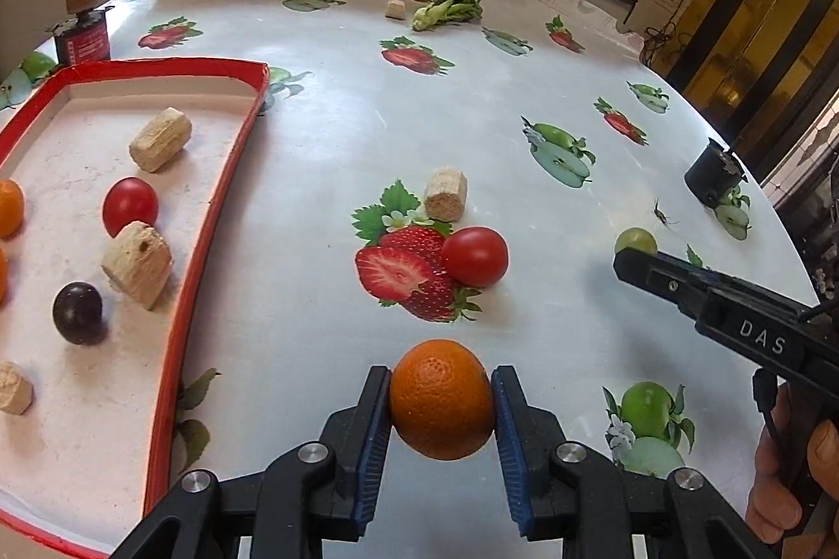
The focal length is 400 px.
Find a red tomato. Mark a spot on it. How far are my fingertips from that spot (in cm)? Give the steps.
Where the fingertips would meet: at (439, 378), depth ≈ 13.1 cm
Red tomato: at (472, 255), depth ≈ 19.8 cm
Ahead = object depth - fingertip depth = 19.8 - 13.1 = 6.7 cm
Right of the fingertips ≈ 1.7 cm
Down from the fingertips ≈ -4.5 cm
Distance = sqrt(ahead^2 + right^2 + down^2) = sqrt(6.7^2 + 1.7^2 + (-4.5)^2) = 8.2 cm
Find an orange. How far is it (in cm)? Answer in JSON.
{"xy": [440, 397], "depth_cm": 10.2}
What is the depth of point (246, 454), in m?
0.132
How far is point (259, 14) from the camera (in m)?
0.347
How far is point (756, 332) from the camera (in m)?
0.114
